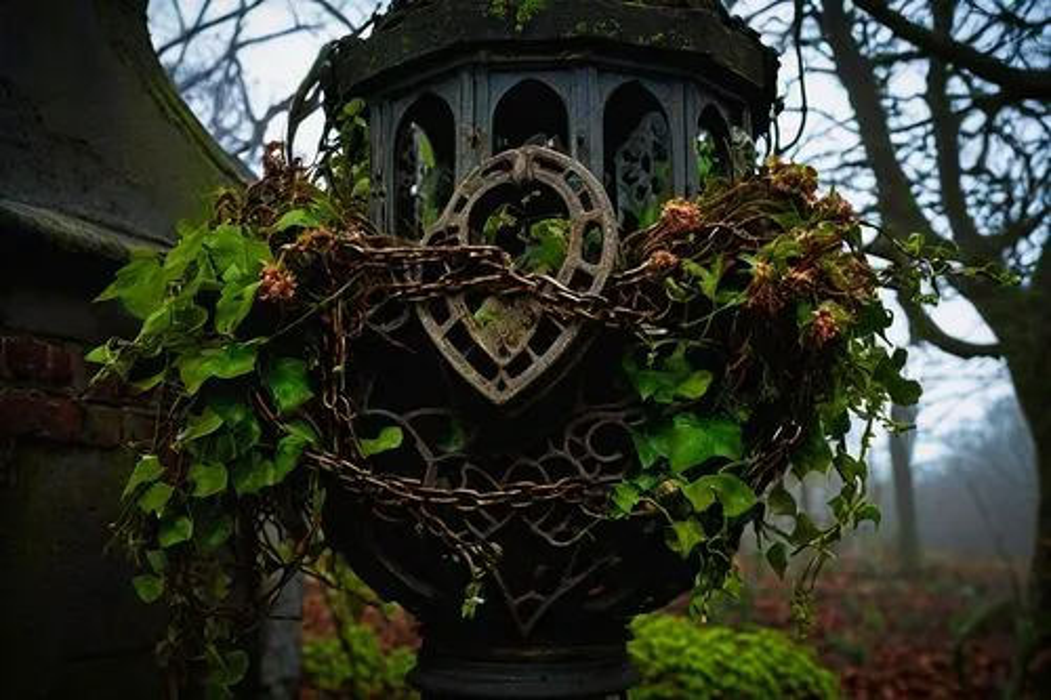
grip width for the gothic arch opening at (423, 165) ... 0.06 meters
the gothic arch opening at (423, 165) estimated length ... 0.14 meters
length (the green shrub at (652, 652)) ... 0.84 meters
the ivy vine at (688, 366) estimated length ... 0.76 meters
